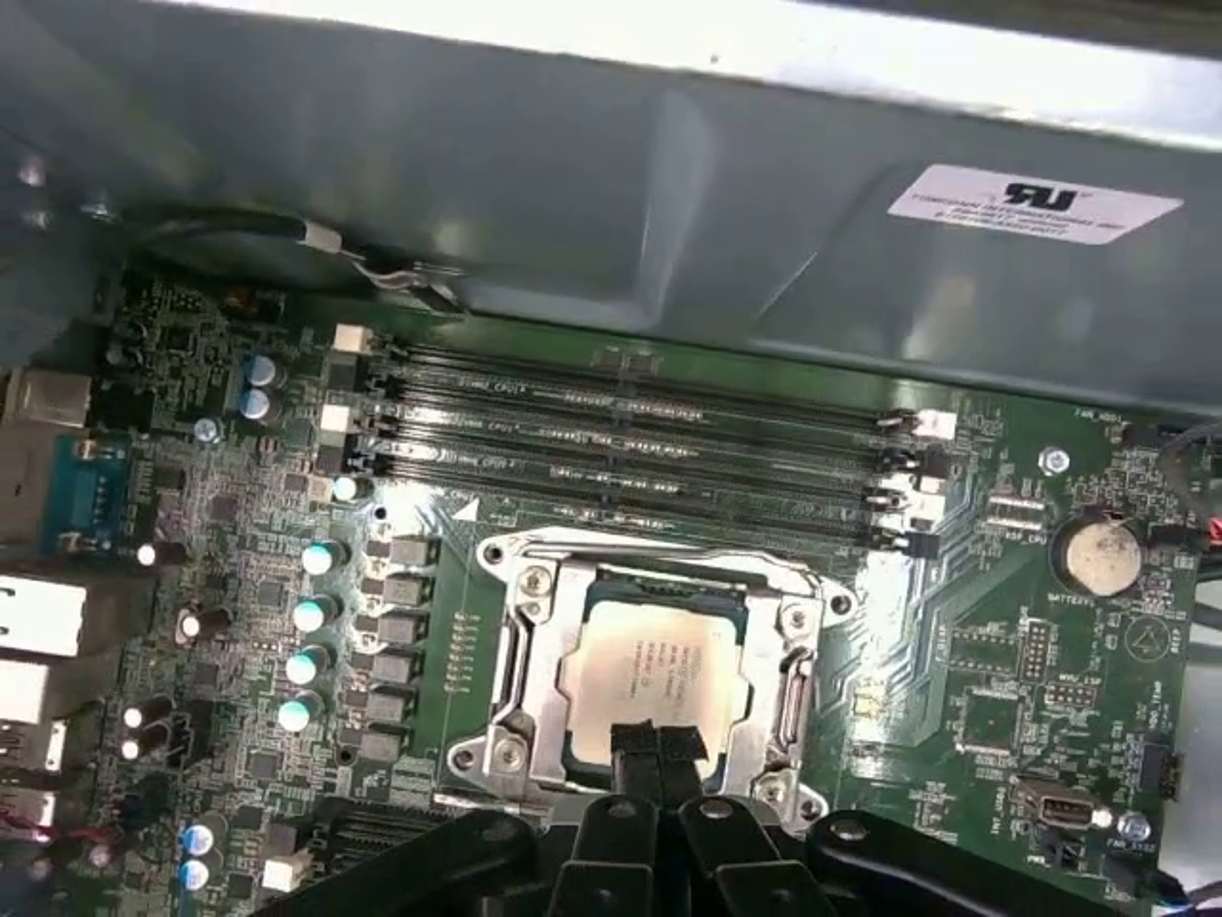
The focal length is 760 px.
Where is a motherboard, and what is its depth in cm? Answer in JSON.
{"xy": [325, 472], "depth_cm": 18.9}
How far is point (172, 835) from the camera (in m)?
0.205
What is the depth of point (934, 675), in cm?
20.6
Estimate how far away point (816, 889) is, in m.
0.092
